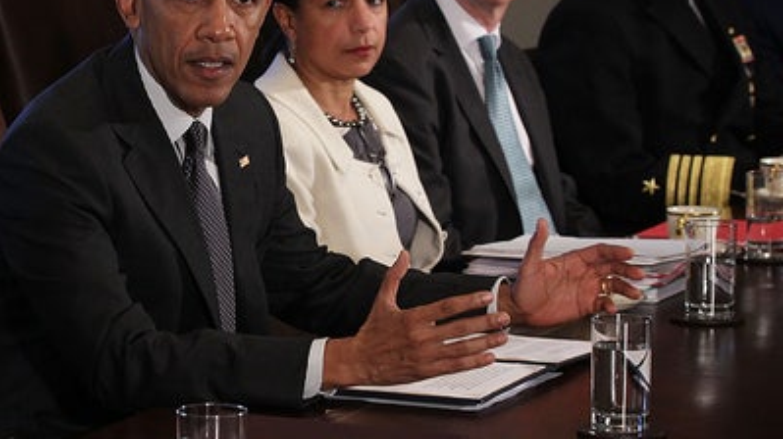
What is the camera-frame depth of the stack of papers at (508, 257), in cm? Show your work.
Opposite edges: (467, 265), (686, 273)
Actual size across the view ≈ 35.4 cm
Apparent size = √((686 − 467)² + (273 − 265)²) = 219 px
Focal length ≈ 3820 px
Depth = focal length × actual size ÷ apparent size = 3820 × 35.4 ÷ 219 = 617.5 cm
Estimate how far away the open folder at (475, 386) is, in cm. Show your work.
Opposite edges: (328, 395), (591, 345)
Actual size across the view ≈ 32.3 cm
Apparent size = √((591 − 328)² + (395 − 345)²) = 268 px
Depth = focal length × actual size ÷ apparent size = 3820 × 32.3 ÷ 268 = 460.4 cm
